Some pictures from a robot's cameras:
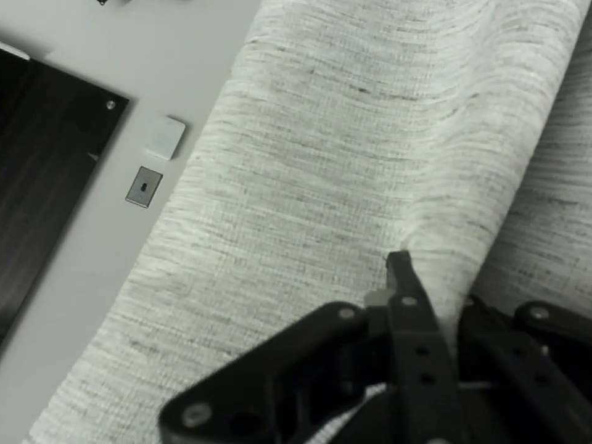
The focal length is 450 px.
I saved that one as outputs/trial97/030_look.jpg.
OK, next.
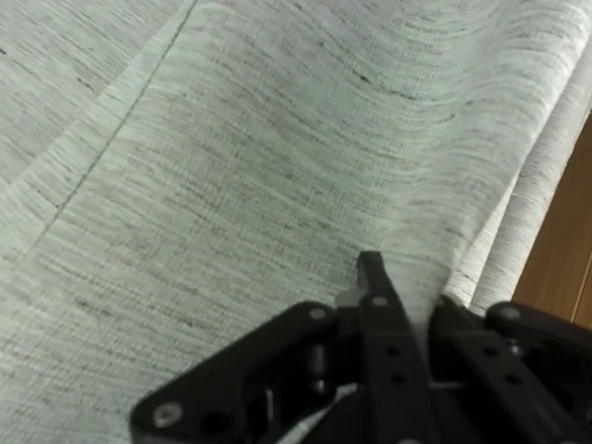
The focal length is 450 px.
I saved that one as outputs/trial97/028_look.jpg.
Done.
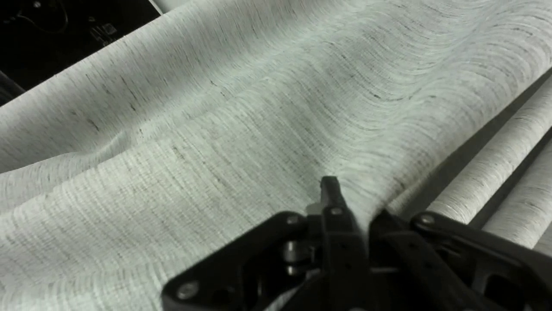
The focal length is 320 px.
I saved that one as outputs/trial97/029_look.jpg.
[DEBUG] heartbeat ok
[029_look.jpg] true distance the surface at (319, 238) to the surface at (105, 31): 1.87 meters
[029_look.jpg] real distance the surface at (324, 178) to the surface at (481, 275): 0.08 meters
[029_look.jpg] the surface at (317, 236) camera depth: 0.12 meters
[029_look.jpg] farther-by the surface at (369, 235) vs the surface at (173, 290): 0.03 meters
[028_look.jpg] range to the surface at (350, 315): 0.13 meters
